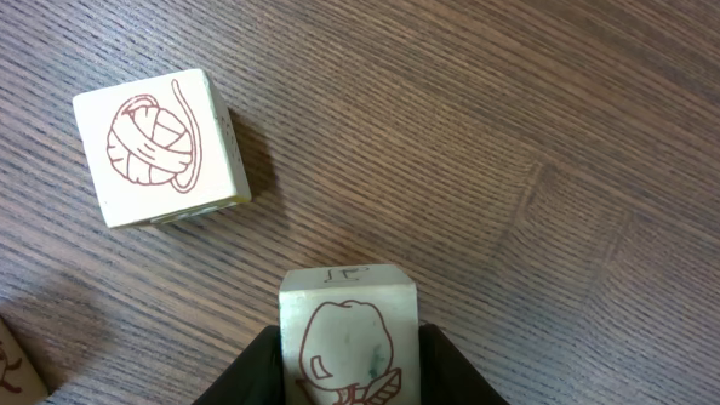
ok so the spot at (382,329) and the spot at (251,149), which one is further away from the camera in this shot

The spot at (251,149) lies farther out.

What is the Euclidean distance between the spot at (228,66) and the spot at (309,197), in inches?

Somewhere around 1.8 inches.

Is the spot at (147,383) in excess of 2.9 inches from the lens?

yes

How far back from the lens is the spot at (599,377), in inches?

5.3 inches, roughly.

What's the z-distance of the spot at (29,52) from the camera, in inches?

Roughly 4.4 inches from the viewpoint.

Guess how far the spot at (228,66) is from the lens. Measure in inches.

Somewhere near 4.7 inches.

